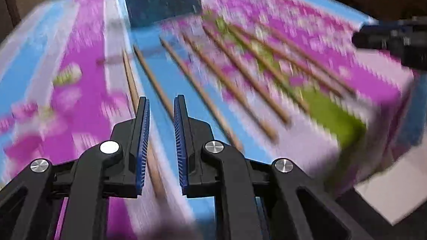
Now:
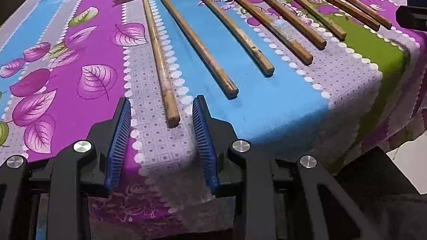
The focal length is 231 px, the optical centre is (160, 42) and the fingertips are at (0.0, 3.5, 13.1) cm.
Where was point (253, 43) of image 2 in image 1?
[227, 123]
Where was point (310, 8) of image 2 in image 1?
[281, 80]
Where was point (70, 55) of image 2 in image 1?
[60, 123]
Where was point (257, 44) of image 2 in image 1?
[231, 124]
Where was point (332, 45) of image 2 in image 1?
[298, 124]
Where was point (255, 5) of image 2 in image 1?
[230, 77]
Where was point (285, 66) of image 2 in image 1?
[255, 147]
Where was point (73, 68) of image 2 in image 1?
[64, 140]
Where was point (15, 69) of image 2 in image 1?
[5, 127]
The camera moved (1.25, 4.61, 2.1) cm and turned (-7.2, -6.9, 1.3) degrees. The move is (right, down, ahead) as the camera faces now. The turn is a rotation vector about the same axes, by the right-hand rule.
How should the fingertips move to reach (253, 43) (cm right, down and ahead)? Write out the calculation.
In image 1: (227, 123)
Lens distortion: too large to triangulate
Depth: about 16.4 cm
Right of the camera: about 7.0 cm
Down from the camera: about 0.1 cm
From the fingertips = (right, down, depth) - fingertips = (7.0, 0.1, 16.4) - (0.0, 3.5, 13.1) = (7.0, -3.4, 3.3) cm
Between the fingers? no
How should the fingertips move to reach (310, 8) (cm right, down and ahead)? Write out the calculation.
In image 1: (281, 80)
Lens distortion: too large to triangulate
Depth: about 19.1 cm
Right of the camera: about 14.8 cm
Down from the camera: about -3.3 cm
From the fingertips = (right, down, depth) - fingertips = (14.8, -3.3, 19.1) - (0.0, 3.5, 13.1) = (14.8, -6.8, 6.0) cm
Between the fingers? no
